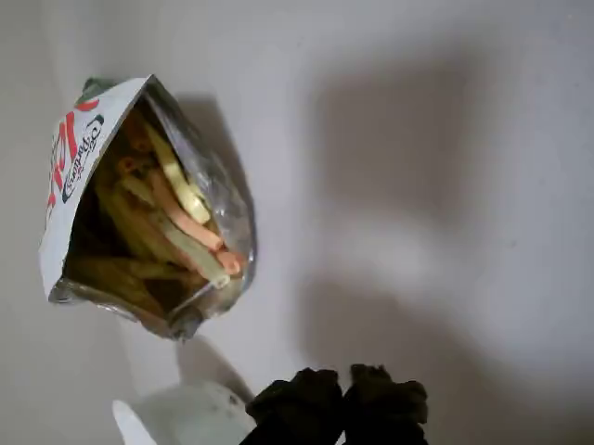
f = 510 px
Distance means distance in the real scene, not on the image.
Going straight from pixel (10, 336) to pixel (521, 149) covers 447 mm.
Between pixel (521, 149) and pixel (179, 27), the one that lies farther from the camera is pixel (179, 27).
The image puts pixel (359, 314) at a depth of 182 mm.
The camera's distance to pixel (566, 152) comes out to 109 mm.
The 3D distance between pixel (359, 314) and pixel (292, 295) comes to 37 mm.
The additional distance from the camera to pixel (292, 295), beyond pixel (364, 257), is 38 mm.
